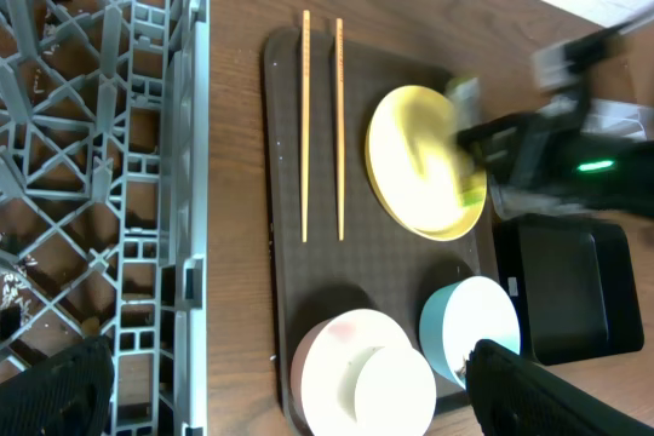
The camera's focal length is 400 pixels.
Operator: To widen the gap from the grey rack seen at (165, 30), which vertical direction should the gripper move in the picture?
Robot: down
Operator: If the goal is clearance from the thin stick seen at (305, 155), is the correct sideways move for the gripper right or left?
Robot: left
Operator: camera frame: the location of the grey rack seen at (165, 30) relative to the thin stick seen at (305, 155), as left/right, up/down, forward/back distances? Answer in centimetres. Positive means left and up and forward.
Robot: [+12.2, +9.8, -5.8]
